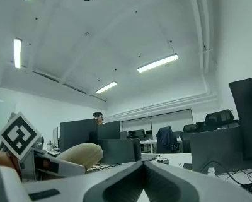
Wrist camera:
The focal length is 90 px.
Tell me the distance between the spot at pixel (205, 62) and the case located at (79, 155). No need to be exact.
Estimated: 316 cm.
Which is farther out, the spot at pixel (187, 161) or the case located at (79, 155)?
That would be the spot at pixel (187, 161).
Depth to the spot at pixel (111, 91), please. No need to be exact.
Roughly 519 cm from the viewpoint.
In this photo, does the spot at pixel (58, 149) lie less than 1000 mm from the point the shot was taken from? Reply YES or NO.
NO.
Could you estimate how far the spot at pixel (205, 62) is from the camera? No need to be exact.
The depth is 204 cm.
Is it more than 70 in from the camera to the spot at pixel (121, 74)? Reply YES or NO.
YES.
